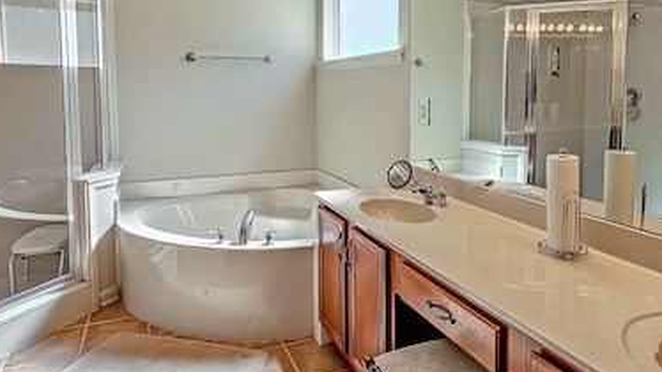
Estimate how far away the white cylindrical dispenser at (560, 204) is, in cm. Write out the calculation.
Edge pixels: (556, 152), (563, 257)
Physical span ≈ 30.4 cm
Span in pixels = √((563 − 556)² + (257 − 152)²) = 105 px
Focal length ≈ 490 px
Distance from the camera = focal length × physical span ÷ span in pixels = 490 × 30.4 ÷ 105 = 141.9 cm
